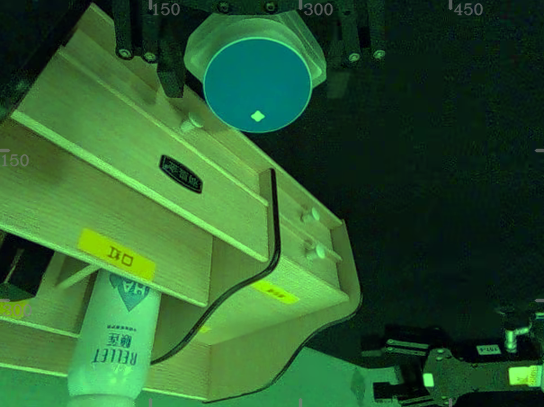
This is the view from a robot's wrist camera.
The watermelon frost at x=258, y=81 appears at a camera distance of 169 mm.
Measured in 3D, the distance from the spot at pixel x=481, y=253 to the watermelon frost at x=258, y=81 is 376 mm.
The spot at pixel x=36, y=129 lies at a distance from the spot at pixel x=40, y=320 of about 134 mm.
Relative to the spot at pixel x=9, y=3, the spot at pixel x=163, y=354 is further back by 70 mm.
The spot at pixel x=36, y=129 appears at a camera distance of 143 mm.
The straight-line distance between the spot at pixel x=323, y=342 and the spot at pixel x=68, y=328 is 517 mm.
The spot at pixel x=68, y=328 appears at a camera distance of 227 mm.
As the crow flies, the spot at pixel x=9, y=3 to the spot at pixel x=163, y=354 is 237 mm.
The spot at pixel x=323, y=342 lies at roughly 656 mm from the camera.
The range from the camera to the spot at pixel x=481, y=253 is 419 mm.
